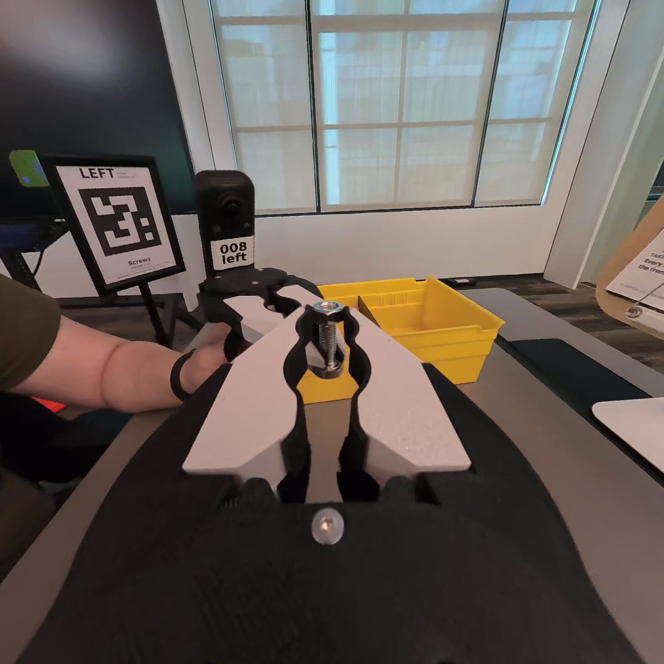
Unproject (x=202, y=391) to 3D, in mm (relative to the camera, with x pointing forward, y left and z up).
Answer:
(83, 38, -18)

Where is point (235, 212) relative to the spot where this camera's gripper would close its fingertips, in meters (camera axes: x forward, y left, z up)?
(0.077, 0.078, 0.084)

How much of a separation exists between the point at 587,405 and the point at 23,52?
191.1 cm

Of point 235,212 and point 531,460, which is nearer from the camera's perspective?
point 235,212

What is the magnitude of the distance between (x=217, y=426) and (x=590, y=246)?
3570 millimetres

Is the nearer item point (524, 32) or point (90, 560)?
point (90, 560)

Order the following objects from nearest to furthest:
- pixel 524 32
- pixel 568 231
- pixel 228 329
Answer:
pixel 228 329 → pixel 524 32 → pixel 568 231

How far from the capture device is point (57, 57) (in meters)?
1.01

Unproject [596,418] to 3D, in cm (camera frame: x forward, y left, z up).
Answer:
(34.2, -32.4, -10.7)

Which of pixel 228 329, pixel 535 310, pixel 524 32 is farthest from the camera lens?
pixel 524 32

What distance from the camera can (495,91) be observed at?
95.46 inches

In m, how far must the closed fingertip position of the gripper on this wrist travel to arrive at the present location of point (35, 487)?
0.49

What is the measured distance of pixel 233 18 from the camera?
2119mm

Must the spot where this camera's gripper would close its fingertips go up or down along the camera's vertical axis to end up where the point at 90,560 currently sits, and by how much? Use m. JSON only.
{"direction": "down", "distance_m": 0.055}

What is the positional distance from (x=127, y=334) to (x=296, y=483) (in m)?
2.46

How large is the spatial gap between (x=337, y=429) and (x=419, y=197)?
2.94 meters

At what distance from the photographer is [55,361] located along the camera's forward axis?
0.34 m

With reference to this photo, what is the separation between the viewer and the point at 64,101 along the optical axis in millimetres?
1063

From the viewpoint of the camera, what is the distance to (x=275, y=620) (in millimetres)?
40

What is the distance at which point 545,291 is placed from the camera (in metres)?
2.74

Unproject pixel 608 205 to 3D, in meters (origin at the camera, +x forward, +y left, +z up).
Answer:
(2.586, -2.570, 1.170)

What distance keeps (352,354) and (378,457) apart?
42 millimetres

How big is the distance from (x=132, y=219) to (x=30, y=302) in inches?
20.14

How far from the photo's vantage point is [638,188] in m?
2.44

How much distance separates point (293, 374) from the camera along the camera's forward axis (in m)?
0.10

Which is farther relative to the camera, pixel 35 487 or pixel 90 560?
pixel 35 487

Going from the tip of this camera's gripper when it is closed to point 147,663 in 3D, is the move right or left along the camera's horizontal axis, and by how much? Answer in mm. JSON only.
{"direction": "left", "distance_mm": 23}
